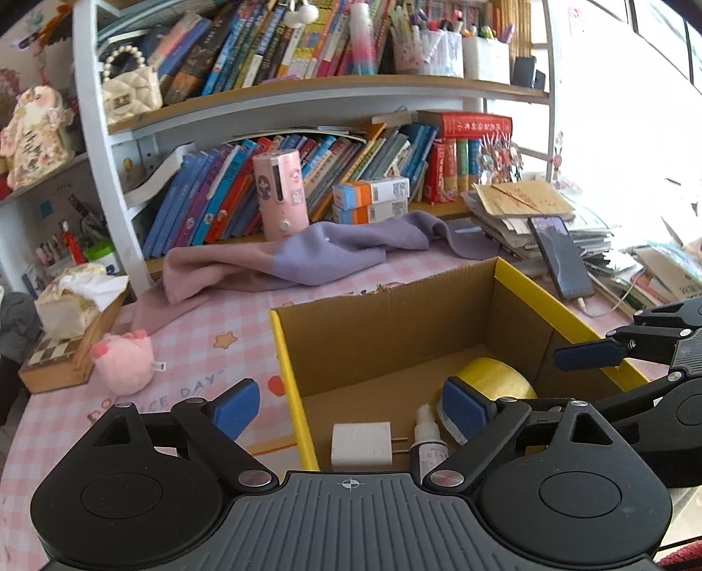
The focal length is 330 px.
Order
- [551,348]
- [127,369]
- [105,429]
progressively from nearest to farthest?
[105,429] < [551,348] < [127,369]

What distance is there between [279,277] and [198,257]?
0.140 metres

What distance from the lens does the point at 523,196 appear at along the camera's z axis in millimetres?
548

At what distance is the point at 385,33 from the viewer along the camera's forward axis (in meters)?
0.487

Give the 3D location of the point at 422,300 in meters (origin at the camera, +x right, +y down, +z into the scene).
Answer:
(0.068, -0.003, 0.316)

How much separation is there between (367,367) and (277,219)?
33.6 cm

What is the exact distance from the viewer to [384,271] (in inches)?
21.75

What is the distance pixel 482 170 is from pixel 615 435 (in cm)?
70.2

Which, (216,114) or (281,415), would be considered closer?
(281,415)

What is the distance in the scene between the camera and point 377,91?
22.92 inches

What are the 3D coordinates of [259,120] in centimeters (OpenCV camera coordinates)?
(-21.4, -41.7, 64.4)

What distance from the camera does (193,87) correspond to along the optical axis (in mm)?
452

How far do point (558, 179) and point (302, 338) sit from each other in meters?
0.750

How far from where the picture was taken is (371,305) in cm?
30.1

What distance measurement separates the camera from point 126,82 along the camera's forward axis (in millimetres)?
352

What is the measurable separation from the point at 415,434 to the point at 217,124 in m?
0.737

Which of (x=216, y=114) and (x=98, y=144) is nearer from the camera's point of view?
(x=98, y=144)

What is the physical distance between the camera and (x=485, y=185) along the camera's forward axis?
60.4 cm

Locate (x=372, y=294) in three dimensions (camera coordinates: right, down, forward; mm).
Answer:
(17, -8, 295)

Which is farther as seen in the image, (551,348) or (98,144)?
(98,144)

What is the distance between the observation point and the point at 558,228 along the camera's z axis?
0.480 metres

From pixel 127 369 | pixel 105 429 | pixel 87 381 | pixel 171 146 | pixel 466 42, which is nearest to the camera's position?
pixel 105 429

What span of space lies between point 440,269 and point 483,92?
1.381 feet
